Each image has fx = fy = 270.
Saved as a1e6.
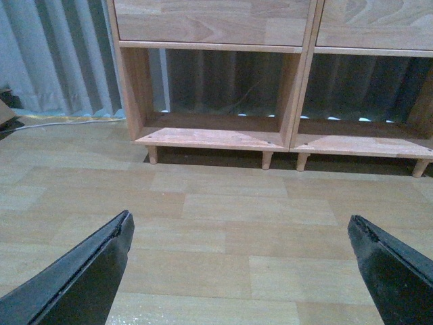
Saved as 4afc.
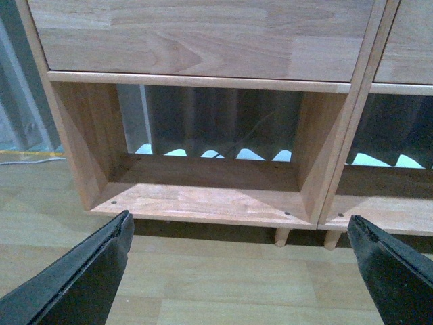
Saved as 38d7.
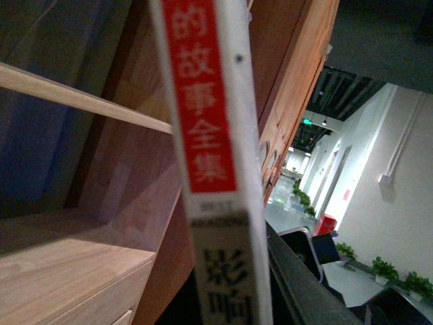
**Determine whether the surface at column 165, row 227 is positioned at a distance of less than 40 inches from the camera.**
Yes.

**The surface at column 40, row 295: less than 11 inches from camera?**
No.

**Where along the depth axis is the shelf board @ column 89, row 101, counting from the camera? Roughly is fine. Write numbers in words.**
Thirteen inches.

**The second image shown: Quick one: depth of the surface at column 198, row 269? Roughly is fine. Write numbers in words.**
Twenty-seven inches.

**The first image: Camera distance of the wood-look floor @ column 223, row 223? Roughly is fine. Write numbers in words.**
Thirty-two inches.

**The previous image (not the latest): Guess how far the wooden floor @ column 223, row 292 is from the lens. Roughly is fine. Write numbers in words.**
Twenty-five inches.

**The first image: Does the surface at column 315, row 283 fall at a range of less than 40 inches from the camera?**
Yes.

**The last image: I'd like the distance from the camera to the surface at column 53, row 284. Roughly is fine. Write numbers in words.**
Nineteen inches.

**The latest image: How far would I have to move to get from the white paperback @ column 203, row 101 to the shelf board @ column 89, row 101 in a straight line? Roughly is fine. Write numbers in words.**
Twelve inches.

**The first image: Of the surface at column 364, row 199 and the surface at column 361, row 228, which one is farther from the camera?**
The surface at column 364, row 199.

